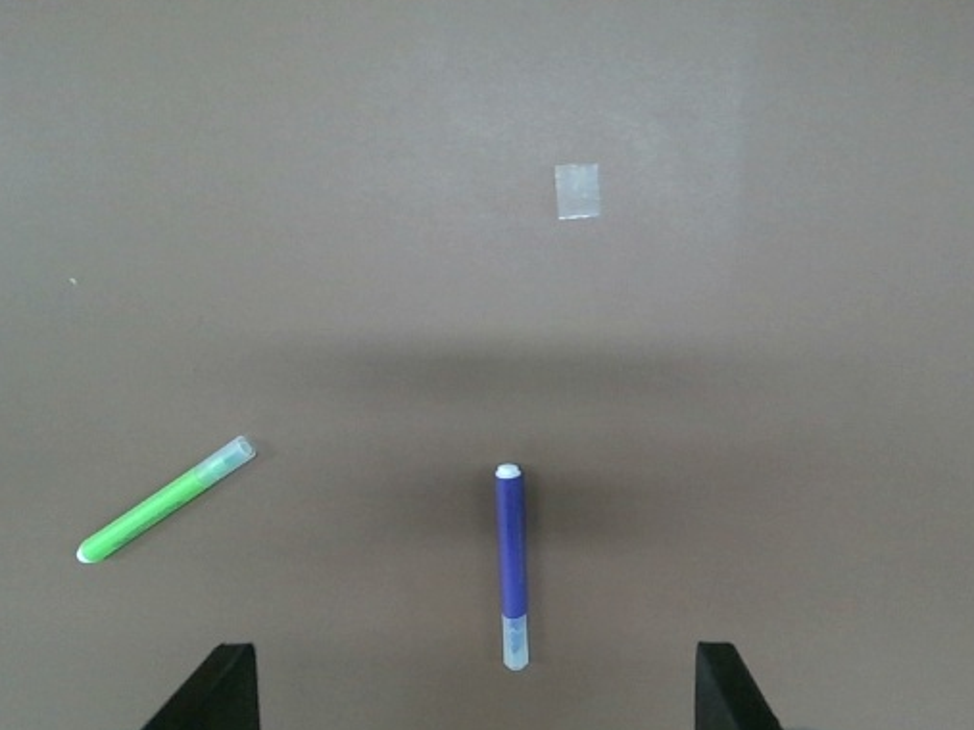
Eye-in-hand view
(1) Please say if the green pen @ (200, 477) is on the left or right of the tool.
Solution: My answer: left.
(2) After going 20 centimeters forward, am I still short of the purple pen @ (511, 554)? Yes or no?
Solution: Yes
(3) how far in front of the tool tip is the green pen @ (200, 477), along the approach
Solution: Around 11 inches to go.
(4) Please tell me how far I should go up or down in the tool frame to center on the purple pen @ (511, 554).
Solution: Shift 3 inches down.
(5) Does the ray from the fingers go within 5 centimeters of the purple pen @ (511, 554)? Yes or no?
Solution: No
